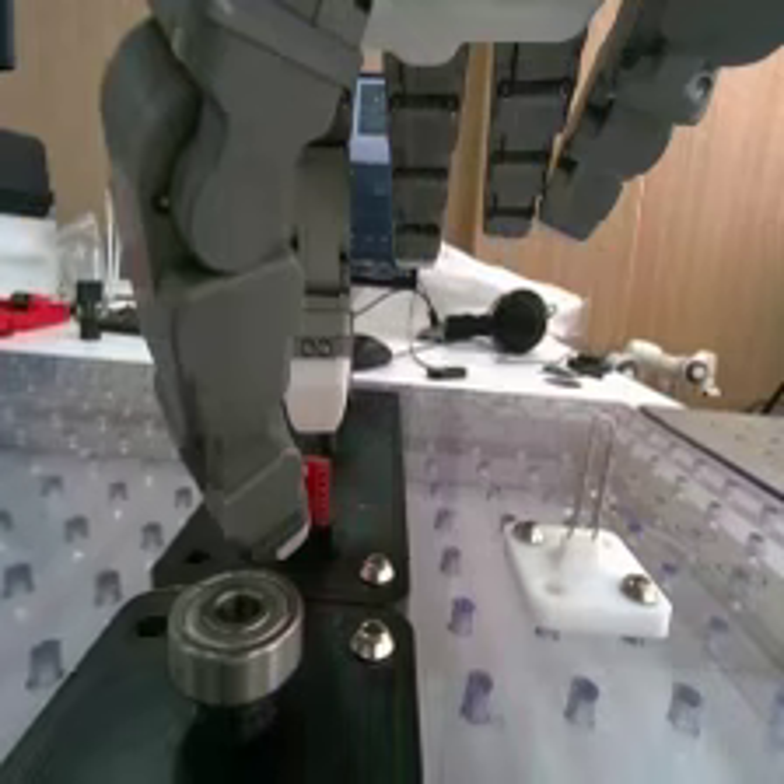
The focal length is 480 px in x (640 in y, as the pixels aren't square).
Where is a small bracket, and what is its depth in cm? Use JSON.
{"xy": [589, 589], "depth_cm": 13.3}
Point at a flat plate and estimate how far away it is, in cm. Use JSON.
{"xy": [334, 719], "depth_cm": 8.9}
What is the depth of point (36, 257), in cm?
117.2
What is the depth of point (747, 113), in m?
2.548
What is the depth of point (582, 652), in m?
0.123
